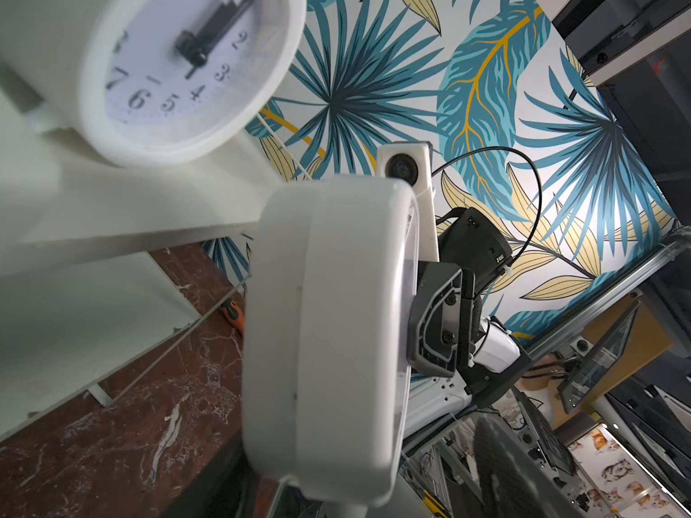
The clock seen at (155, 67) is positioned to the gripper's left.
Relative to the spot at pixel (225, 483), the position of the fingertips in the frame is higher.
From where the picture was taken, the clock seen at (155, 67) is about 10.0 centimeters away.
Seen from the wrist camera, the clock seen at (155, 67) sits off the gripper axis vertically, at 9.5 centimeters up.
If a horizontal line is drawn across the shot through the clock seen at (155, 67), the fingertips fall below it.
